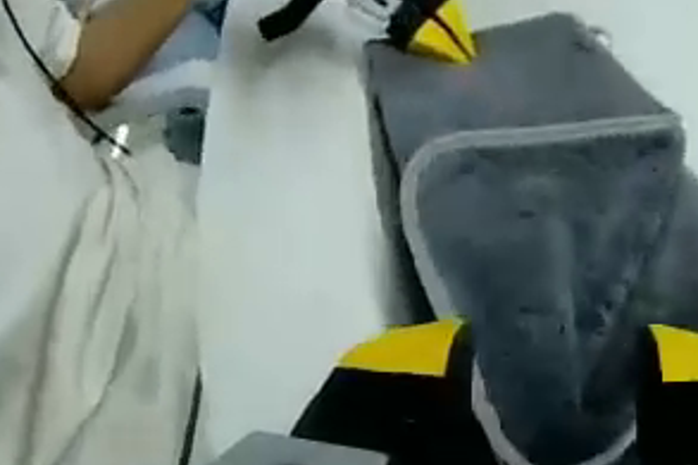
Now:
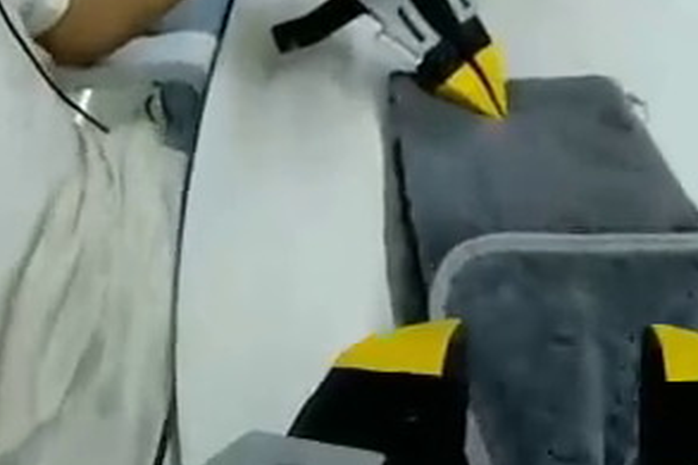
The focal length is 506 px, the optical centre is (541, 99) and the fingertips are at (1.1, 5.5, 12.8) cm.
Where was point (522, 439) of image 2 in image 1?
[489, 299]
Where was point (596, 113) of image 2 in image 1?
[557, 42]
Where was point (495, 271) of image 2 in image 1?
[458, 164]
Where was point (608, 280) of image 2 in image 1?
[570, 164]
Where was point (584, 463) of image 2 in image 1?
[552, 314]
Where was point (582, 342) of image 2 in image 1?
[547, 217]
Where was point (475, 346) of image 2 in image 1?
[439, 230]
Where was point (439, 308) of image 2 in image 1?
[412, 206]
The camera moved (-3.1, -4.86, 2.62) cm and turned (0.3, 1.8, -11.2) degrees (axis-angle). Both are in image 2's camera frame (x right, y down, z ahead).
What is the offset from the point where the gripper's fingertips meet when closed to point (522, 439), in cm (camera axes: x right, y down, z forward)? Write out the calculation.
Same point in image 1: (489, 299)
Lens distortion: too large to triangulate
Depth: about 14.3 cm
Right of the camera: about -0.6 cm
Down from the camera: about 11.5 cm
From the fingertips = (right, down, depth) - fingertips = (-0.6, 11.5, 14.3) - (1.1, 5.5, 12.8) = (-1.7, 6.0, 1.5) cm
Between the fingers? no
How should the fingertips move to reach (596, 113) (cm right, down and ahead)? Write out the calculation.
Same point in image 1: (557, 42)
Lens distortion: small
With the camera's turn undone = (557, 42) rotated by (-0.3, -1.8, 11.2) degrees = (552, 47)
Shift in y = 47 - 113 = -66 px
Pixels from centre = 47 - 99 = -52 px
Depth = (focal length * move down - pixels from centre * move ahead) / shift = (506 * (-4.86) - (-52) * 2.62) / (-66) = (-2459.16 - (-136.24)) / (-66) = -2322.92 / (-66) = 35.2 cm
Right of the camera = (x - centre x) * depth / focal length = (596 - 541) * 35.2 / 506 = 3.8 cm
Down from the camera = (y - centre y) * depth / focal length = (113 - 99) * 35.2 / 506 = 1.0 cm
From the fingertips = (right, down, depth) - fingertips = (3.8, 1.0, 35.2) - (1.1, 5.5, 12.8) = (2.7, -4.5, 22.4) cm
Between the fingers? no
